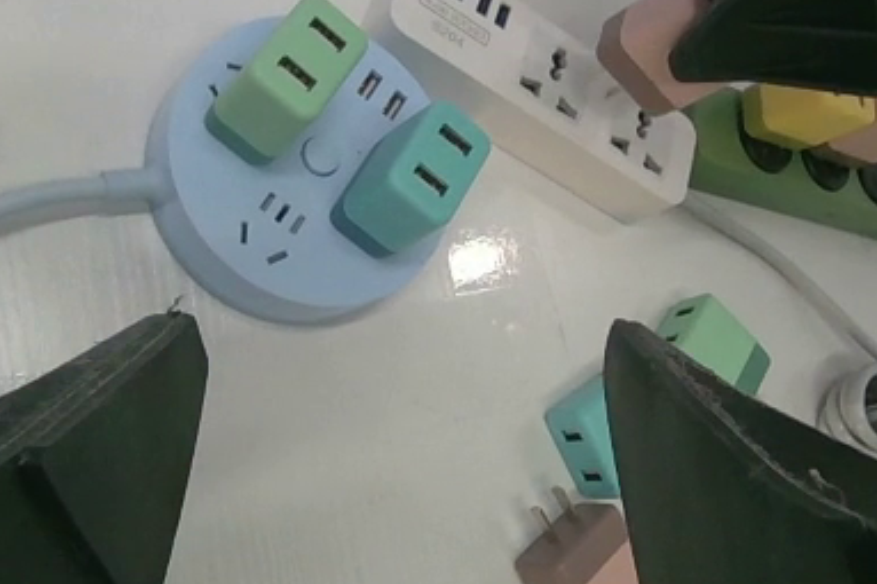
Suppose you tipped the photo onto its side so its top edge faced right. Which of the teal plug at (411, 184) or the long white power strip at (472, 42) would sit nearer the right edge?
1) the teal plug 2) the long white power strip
2) the long white power strip
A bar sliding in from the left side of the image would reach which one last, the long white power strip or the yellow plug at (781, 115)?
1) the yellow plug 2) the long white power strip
1) the yellow plug
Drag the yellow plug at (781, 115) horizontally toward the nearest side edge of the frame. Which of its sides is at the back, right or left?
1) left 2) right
1) left
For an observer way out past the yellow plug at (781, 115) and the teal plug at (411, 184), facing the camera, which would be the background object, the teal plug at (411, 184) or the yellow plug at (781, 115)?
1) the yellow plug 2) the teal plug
2) the teal plug
